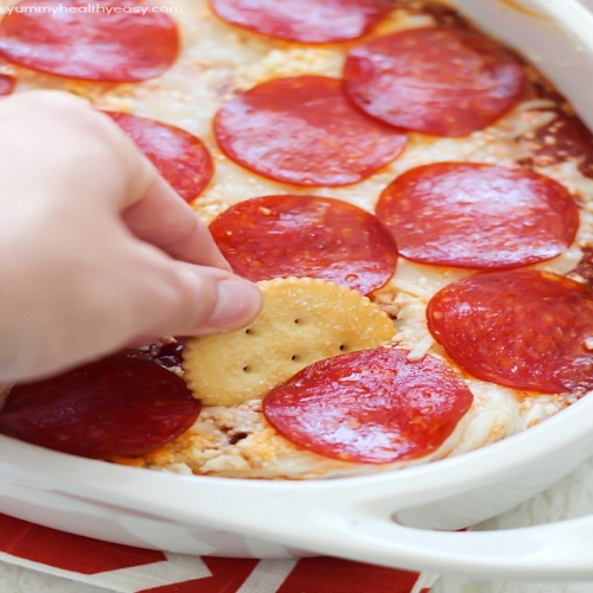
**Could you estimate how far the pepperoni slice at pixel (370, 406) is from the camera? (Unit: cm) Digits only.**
29.0

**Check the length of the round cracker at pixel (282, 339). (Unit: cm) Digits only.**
4.6

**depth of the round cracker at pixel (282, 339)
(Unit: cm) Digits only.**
29.7

